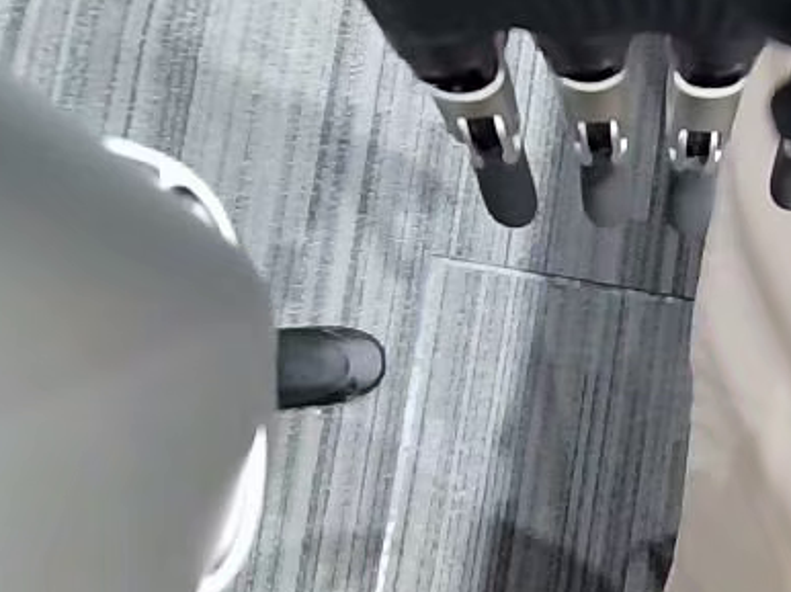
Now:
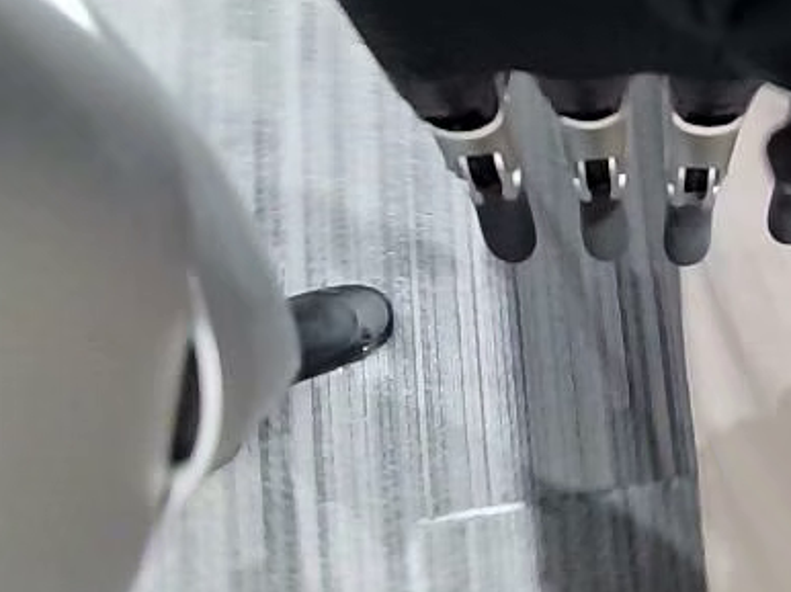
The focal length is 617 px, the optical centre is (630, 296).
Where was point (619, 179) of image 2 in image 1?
moved
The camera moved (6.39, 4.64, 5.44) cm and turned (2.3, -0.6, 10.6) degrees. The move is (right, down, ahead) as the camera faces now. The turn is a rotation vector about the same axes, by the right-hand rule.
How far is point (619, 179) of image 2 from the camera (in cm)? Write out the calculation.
Same point in image 1: it moved, so can't triangulate
Depth by eye ≈ 17.0 cm
